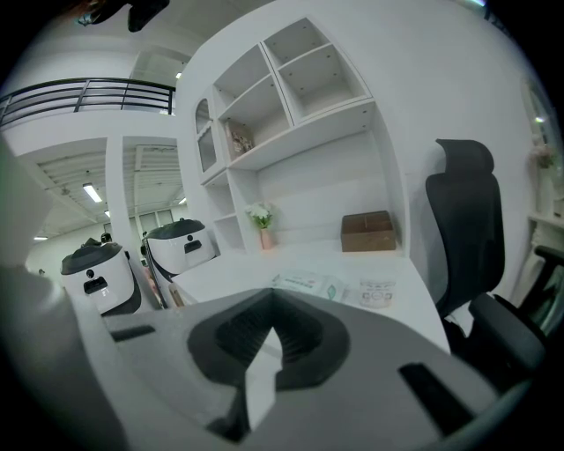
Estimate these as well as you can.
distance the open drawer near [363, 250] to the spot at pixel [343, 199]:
Open drawer not visible.
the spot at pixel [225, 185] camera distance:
35.6 inches.
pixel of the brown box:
[367, 230]
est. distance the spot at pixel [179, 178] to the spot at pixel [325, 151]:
146.8 inches.
